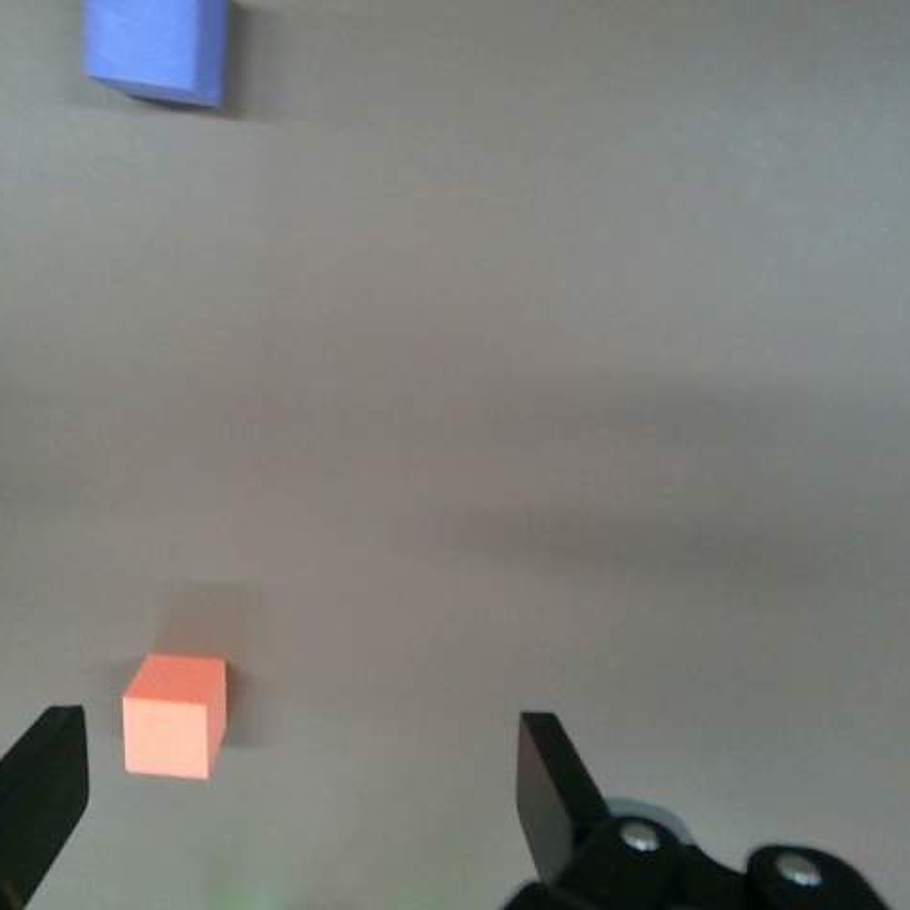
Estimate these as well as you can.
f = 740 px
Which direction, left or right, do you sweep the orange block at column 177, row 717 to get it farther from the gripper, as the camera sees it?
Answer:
left
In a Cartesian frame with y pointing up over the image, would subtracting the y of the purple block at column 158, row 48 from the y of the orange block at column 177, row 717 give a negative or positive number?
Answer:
negative
